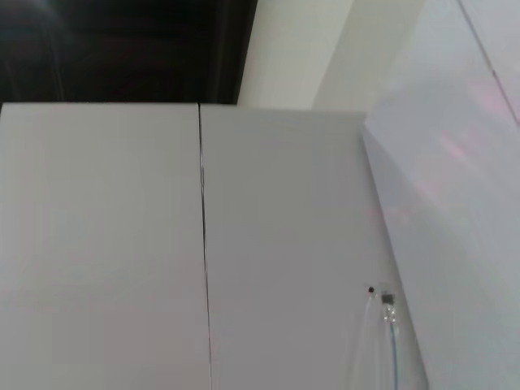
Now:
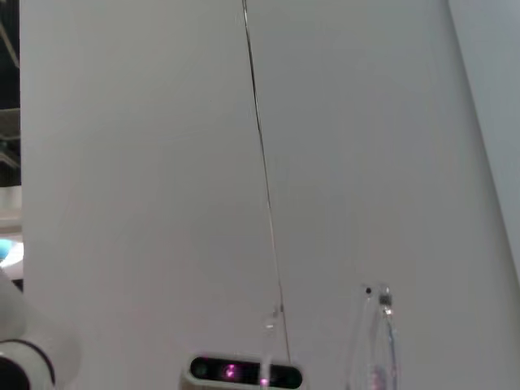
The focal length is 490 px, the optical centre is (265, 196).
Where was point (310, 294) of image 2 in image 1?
out of view
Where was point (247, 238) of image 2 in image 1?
out of view
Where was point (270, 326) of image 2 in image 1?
out of view
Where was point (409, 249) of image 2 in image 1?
out of view
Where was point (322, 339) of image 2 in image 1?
out of view
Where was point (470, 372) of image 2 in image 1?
out of view
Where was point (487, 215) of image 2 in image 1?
out of view
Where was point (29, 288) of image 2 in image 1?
out of view
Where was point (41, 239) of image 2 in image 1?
out of view
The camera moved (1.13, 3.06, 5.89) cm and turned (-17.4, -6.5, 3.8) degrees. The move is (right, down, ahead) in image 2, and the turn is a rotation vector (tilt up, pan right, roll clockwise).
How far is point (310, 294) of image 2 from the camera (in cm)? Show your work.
In image 1: out of view, so can't triangulate
Depth ≈ 81.1 cm
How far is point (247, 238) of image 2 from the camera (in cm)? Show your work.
In image 1: out of view, so can't triangulate
Depth ≈ 82.3 cm
